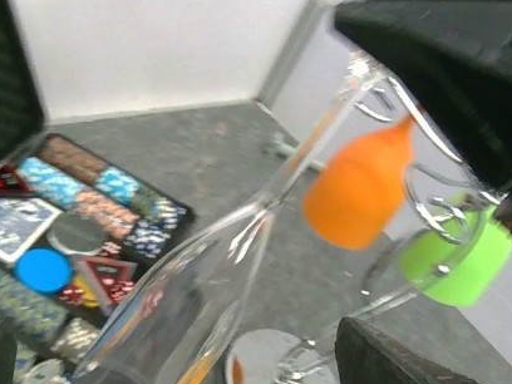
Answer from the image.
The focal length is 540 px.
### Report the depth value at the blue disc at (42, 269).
Approximately 51.7 cm.

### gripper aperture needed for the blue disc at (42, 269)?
Approximately 5.1 cm.

